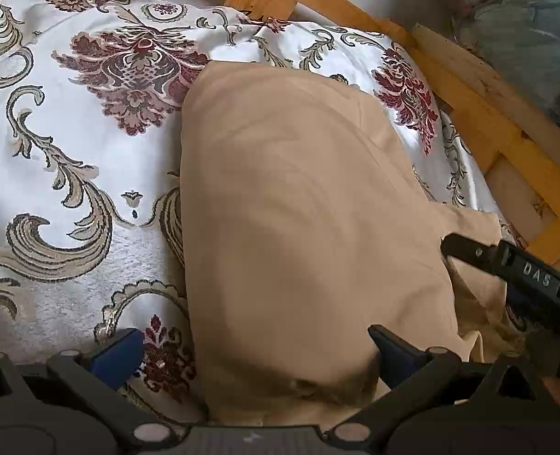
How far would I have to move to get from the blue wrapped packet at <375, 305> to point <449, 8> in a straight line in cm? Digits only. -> not in view
Between the tan garment at <305, 226> and point <395, 401>, what's the distance in cm? Digits only. -> 8.4
Q: distance between point <337, 339> and the wooden rail at <517, 138> in cm? Digits only. -> 50.5
